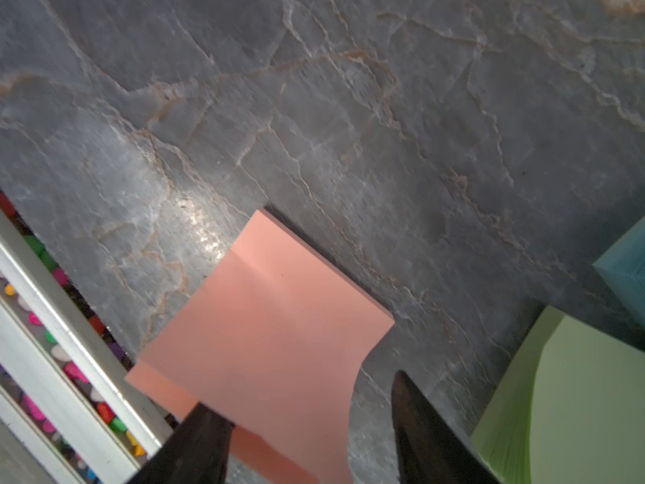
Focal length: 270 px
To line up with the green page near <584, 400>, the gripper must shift right.
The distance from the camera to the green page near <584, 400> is 0.13 m.
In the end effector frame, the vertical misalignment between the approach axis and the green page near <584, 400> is 0.04 m down.
